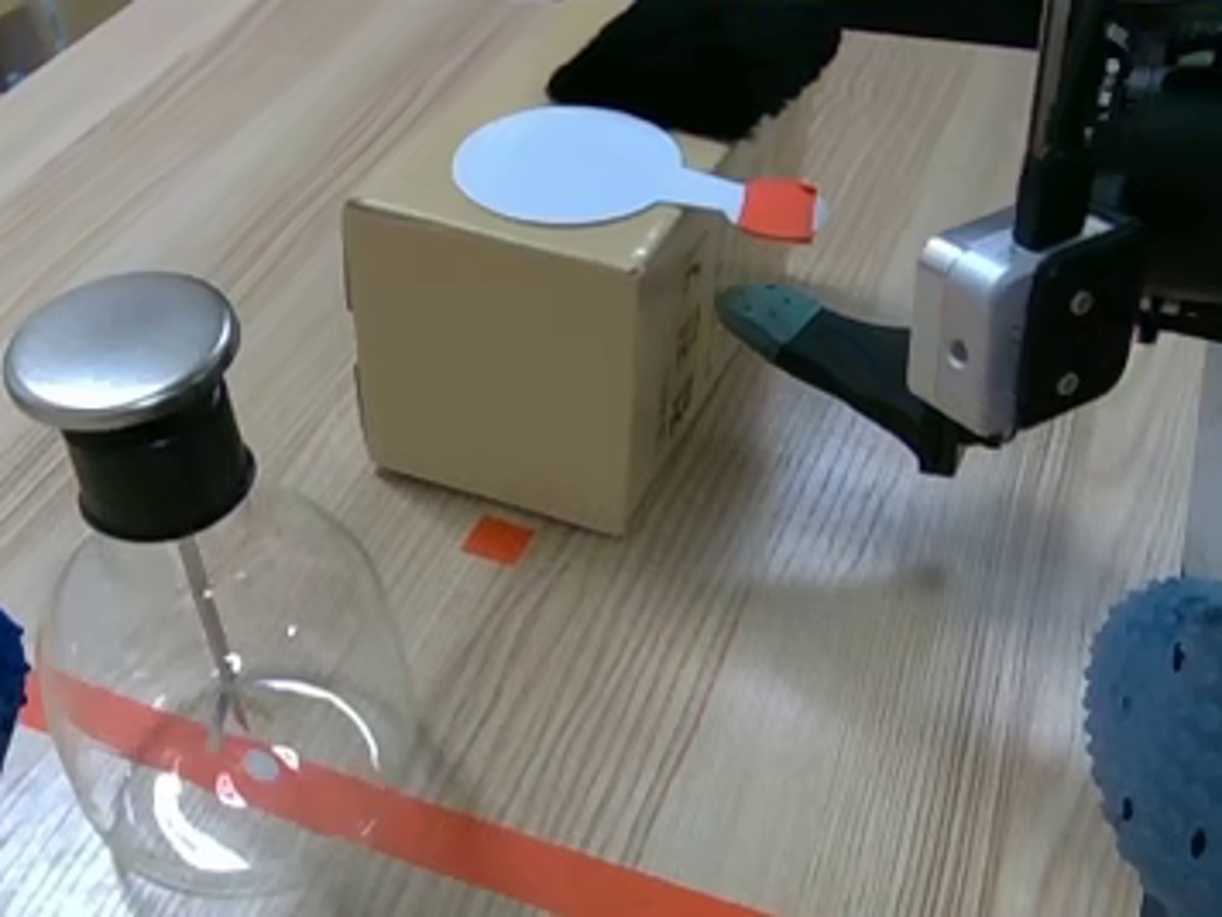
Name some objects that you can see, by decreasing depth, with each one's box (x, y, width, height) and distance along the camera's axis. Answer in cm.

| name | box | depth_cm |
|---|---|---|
| orange tape square | [463, 515, 72, 52] | 45.6 |
| white paper disc | [453, 106, 230, 121] | 41.8 |
| clear glass bottle | [3, 275, 412, 621] | 31.5 |

